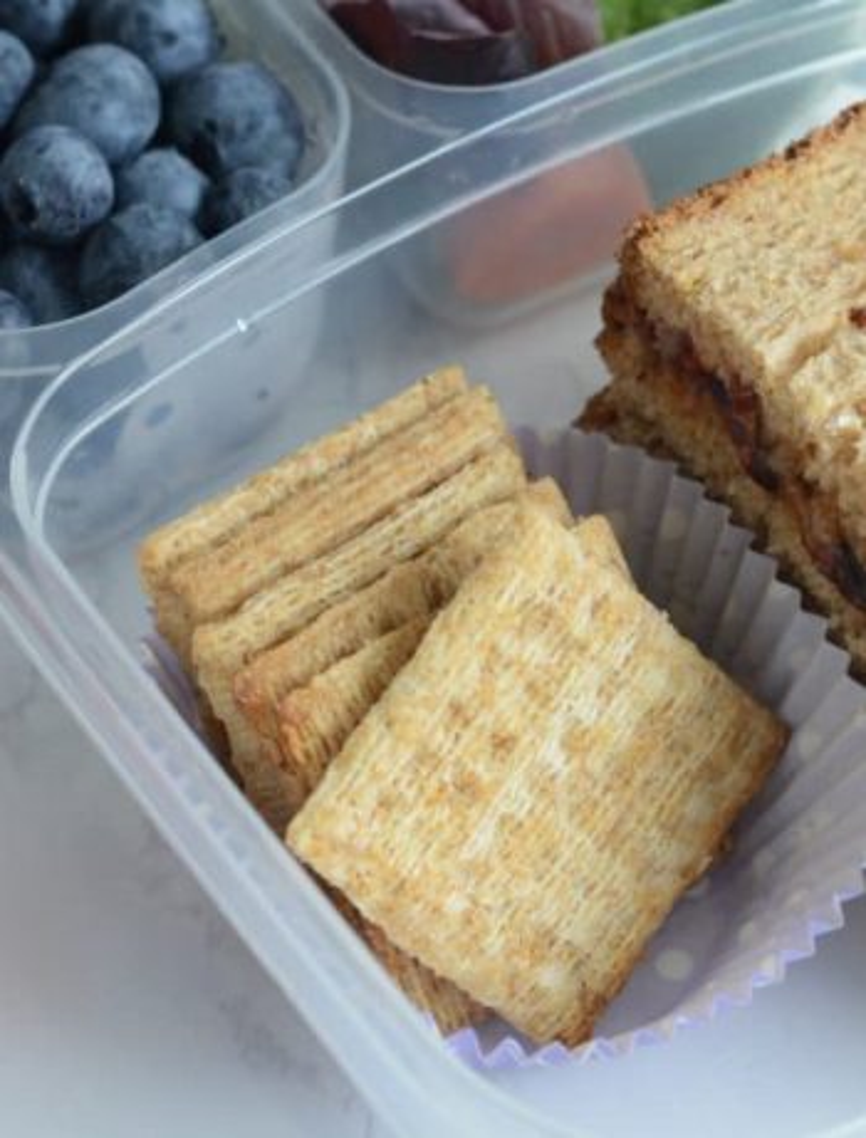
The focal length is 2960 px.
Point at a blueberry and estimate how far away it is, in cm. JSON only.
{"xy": [97, 100], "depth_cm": 36.3}
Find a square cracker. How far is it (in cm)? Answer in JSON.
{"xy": [540, 785], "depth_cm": 31.4}
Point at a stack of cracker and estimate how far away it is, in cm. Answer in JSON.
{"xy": [458, 706], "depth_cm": 30.9}
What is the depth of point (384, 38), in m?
0.382
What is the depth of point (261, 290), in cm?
35.6
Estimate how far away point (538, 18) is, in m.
0.380
